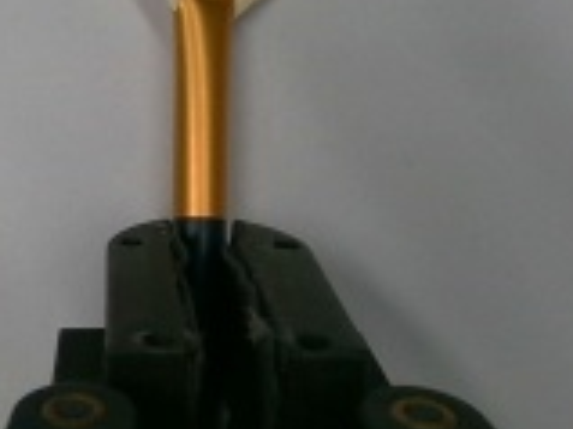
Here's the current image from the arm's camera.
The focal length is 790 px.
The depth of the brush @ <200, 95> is 10.4 centimeters.
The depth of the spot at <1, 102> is 10.9 centimeters.
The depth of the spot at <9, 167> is 10.8 centimeters.
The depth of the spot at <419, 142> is 11.8 centimeters.
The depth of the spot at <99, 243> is 10.8 centimeters.
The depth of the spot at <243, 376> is 8.1 centimeters.
